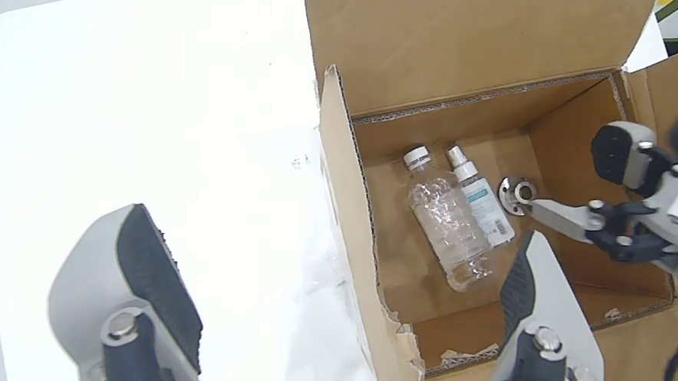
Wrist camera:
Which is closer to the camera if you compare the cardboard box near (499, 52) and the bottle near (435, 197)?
the cardboard box
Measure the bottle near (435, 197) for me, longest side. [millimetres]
roughly 182 mm
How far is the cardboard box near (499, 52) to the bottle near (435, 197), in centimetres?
roughly 18.3 cm
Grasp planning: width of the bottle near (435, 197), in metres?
roughly 0.062 m
